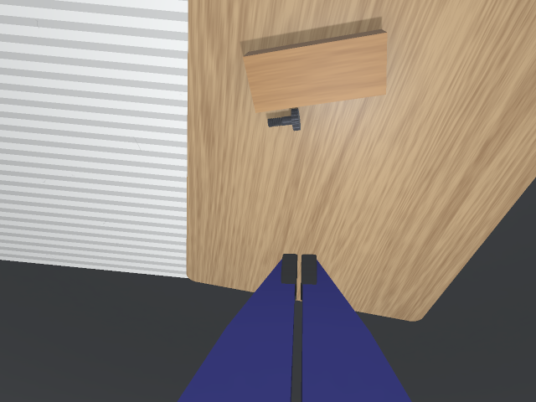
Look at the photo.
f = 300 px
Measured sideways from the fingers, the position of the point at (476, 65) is 18 centimeters right.
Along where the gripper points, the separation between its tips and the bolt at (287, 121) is 23 centimeters.
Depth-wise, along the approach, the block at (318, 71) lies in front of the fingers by 22 centimeters.
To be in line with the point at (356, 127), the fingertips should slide 6 centimeters right.
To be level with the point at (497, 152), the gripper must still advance 24 centimeters.
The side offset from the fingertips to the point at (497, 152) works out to 23 centimeters right.
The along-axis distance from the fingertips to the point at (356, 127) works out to 25 centimeters.
